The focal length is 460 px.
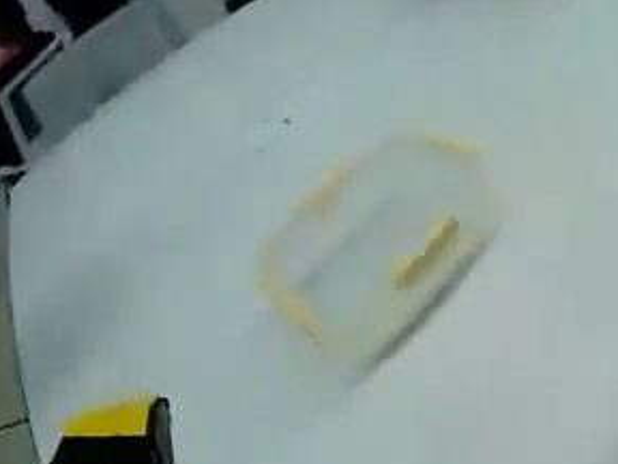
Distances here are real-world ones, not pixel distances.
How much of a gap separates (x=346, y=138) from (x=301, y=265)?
177 millimetres

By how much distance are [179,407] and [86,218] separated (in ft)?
1.323

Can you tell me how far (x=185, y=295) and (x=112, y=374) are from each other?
121 millimetres

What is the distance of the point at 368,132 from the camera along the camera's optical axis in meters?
0.510

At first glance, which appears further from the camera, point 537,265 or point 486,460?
point 537,265

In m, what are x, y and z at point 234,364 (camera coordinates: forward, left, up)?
(0.381, 0.068, -0.113)

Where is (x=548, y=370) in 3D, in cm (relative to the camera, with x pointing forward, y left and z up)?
(26.8, -15.6, -9.9)

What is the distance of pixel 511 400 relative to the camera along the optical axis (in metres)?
0.268

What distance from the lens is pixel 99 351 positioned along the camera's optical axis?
46.1 centimetres

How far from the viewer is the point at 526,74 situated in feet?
1.543

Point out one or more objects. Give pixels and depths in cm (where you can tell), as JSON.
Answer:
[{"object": "white table", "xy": [599, 209], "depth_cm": 32.3}, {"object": "clear container", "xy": [370, 243]}]

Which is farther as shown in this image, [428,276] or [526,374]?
[428,276]

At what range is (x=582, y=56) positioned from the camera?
1.492ft

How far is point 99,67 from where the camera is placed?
97.9 centimetres

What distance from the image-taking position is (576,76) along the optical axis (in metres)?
0.435

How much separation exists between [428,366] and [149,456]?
261mm

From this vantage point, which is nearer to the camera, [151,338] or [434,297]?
[434,297]

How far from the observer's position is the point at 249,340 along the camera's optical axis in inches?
15.40
